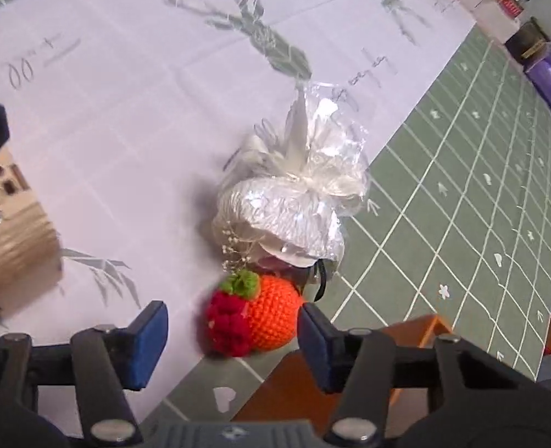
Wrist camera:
Camera distance of the crocheted orange-and-red strawberry seen at (258, 316)? Answer in a sentence.
Answer: The depth of the crocheted orange-and-red strawberry seen at (258, 316) is 0.208 m.
Which is at a greater distance from the camera, the green checked tablecloth seen at (461, 151) or the orange cardboard box seen at (293, 397)? Answer in a sentence.
Answer: Seen from the camera, of the green checked tablecloth seen at (461, 151) and the orange cardboard box seen at (293, 397) the further one is the green checked tablecloth.
I'd like the distance from the camera to the spot at (162, 69). Answer in a sentence.
Answer: Along the camera's viewing axis, the spot at (162, 69) is 0.283 m out.
Can you tell if the spot at (166, 368) is closer to the camera than the spot at (110, 87)?
Answer: yep
The green checked tablecloth seen at (461, 151) from the crocheted orange-and-red strawberry seen at (258, 316), distance? Answer in a sentence.
Answer: distance from the green checked tablecloth seen at (461, 151) to the crocheted orange-and-red strawberry seen at (258, 316) is roughly 0.342 m
